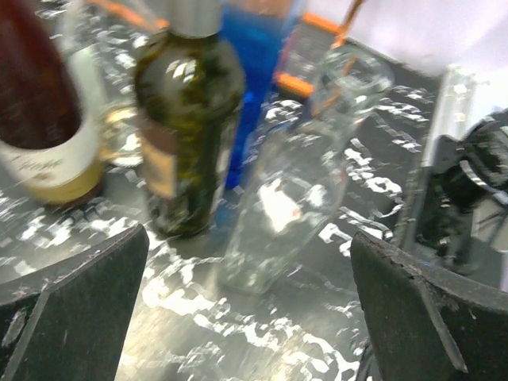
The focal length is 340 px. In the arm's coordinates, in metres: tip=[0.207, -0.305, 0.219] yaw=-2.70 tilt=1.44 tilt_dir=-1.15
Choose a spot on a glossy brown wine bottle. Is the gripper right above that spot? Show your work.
Glossy brown wine bottle: pixel (1, 48)
Going straight down, the gripper lands at: (202, 327)
Offset right in the image ≈ -0.145 m
Offset up in the image ≈ 0.116 m
Image right, in the arm's axes = (cos(yaw), sin(yaw)) = (cos(-2.70), sin(-2.70)) = (-0.904, -0.427)
Image up, in the arm's axes = (-sin(yaw), cos(yaw)) = (0.427, -0.904)
Move = offset right × image right + offset up × image up = -0.145 × (-0.904, -0.427) + 0.116 × (0.427, -0.904) = (0.181, -0.043) m
Target = tip + move = (0.207, -0.305) + (0.181, -0.043) = (0.388, -0.348) m
Length of the move = √(0.181² + (-0.043)²) = 0.186 m
Lined up (within 0.02 m)? 0.186 ≥ 0.02, so no
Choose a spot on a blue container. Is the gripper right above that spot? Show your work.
Blue container: pixel (261, 21)
Going straight down, the gripper lands at: (202, 327)
Offset right in the image ≈ 0.009 m
Offset up in the image ≈ 0.164 m
Image right, in the arm's axes = (cos(yaw), sin(yaw)) = (cos(-2.70), sin(-2.70)) = (-0.904, -0.427)
Image up, in the arm's axes = (-sin(yaw), cos(yaw)) = (0.427, -0.904)
Move = offset right × image right + offset up × image up = 0.009 × (-0.904, -0.427) + 0.164 × (0.427, -0.904) = (0.062, -0.152) m
Target = tip + move = (0.207, -0.305) + (0.062, -0.152) = (0.269, -0.457) m
Length of the move = √(0.062² + (-0.152)²) = 0.164 m
Lined up (within 0.02 m)? 0.164 ≥ 0.02, so no
